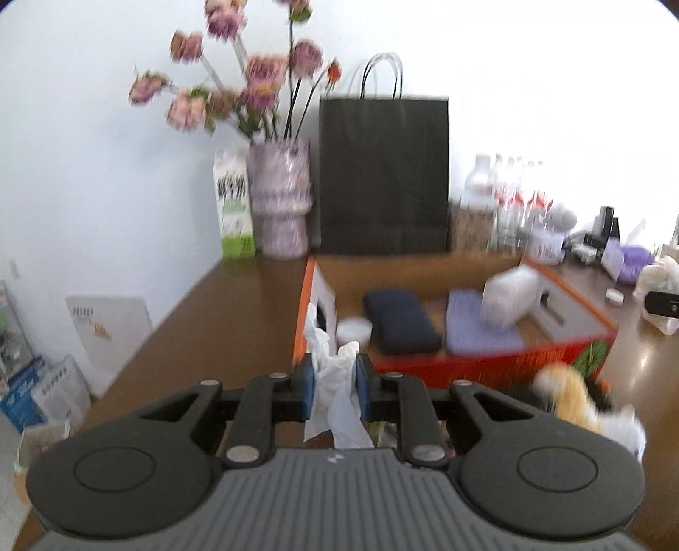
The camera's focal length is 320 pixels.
Going by depth from the camera, is point 202,108 the nearer one relative to point 388,171? (yes/no)

yes

Who's closer to the camera, point 536,306 or point 157,171?

That's point 536,306.

From where this photo was taken, how far away is point 455,282? Roughly is fine.

I'd estimate 45 centimetres.

Can you tell me whether point 72,345 or point 349,109 is closer to the camera?

I'd say point 349,109.

How far is point 202,108 to point 72,345? Roughly is fine.

About 116 centimetres apart.

